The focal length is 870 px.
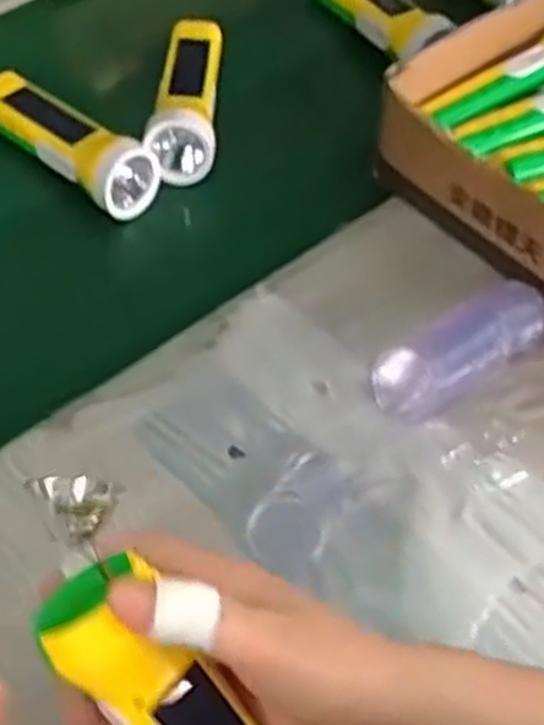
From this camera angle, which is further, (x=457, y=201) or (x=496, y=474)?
(x=457, y=201)

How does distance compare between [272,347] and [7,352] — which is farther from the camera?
[7,352]

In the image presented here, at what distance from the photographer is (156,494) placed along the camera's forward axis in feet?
1.663

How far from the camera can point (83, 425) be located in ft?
1.751

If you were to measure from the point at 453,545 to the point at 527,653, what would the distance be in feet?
0.235

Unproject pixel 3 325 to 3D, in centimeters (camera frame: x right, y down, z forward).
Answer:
(-21.7, -2.9, 70.1)

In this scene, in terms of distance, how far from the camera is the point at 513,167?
25.25 inches

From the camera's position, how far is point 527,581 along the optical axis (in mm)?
489

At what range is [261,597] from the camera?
13.04 inches

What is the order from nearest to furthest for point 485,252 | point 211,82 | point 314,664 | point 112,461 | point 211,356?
point 314,664 → point 112,461 → point 211,356 → point 485,252 → point 211,82

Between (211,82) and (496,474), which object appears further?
(211,82)

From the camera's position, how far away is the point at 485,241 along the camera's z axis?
0.631m

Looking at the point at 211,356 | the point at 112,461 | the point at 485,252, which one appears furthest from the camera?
the point at 485,252

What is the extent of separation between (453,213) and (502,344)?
12.1 centimetres

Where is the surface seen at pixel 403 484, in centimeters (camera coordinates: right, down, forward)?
(7.9, 7.4, 52.2)

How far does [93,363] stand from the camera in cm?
70.0

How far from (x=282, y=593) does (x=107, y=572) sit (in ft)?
0.228

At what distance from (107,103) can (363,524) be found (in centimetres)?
61.2

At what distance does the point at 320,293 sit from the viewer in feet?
2.034

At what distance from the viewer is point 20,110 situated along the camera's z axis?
0.677 m

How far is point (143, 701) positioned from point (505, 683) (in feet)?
0.472

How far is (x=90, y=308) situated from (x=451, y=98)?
0.315m

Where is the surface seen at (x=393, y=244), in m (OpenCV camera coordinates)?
(0.089, -0.085, 0.659)
